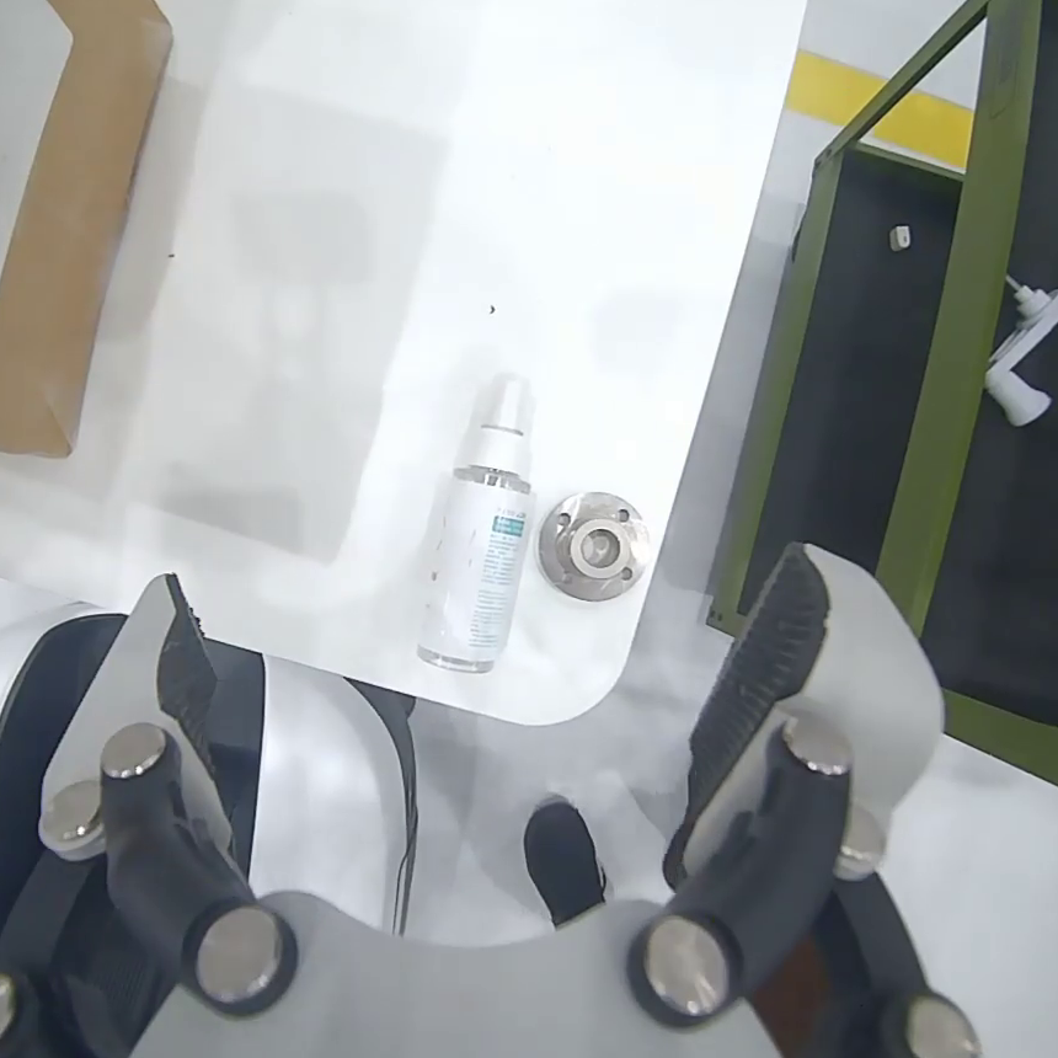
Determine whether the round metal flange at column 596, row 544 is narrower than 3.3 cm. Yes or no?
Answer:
No.
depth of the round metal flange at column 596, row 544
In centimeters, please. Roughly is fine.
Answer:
Approximately 31 cm.
